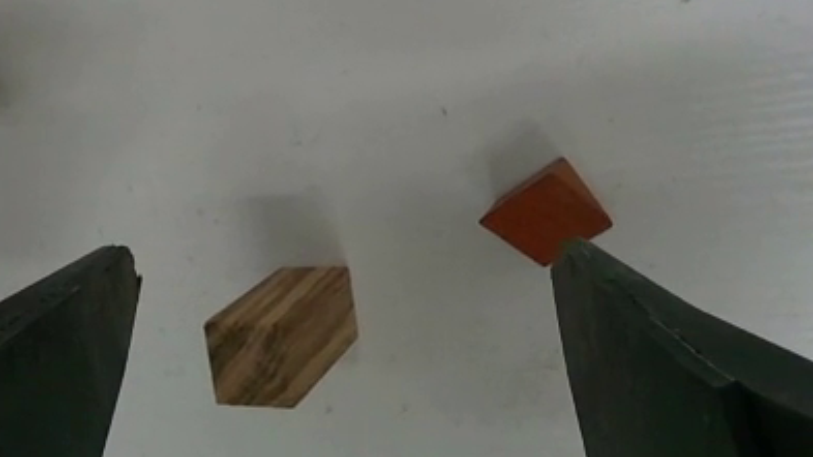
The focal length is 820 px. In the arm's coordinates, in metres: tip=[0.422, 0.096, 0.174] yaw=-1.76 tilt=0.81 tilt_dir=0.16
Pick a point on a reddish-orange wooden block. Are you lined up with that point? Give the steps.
Reddish-orange wooden block: at (549, 209)
Spot straight below the gripper: (501, 156)
Offset right in the picture ≈ 0.019 m
Offset up in the picture ≈ -0.015 m
Picture right, in the arm's axes = (cos(yaw), sin(yaw)) = (cos(-1.76), sin(-1.76)) = (-0.188, -0.982)
Picture up, in the arm's axes = (-sin(yaw), cos(yaw)) = (0.982, -0.188)
Move = offset right * picture right + offset up * picture up = 0.019 * (-0.188, -0.982) + (-0.015) * (0.982, -0.188) = (-0.018, -0.016) m
New position = tip + move = (0.422, 0.096) + (-0.018, -0.016) = (0.404, 0.080) m
Length of the move = sqrt((-0.018)^2 + (-0.016)^2) = 0.024 m
Lined up (within 0.02 m)? 0.024 >= 0.02, so no
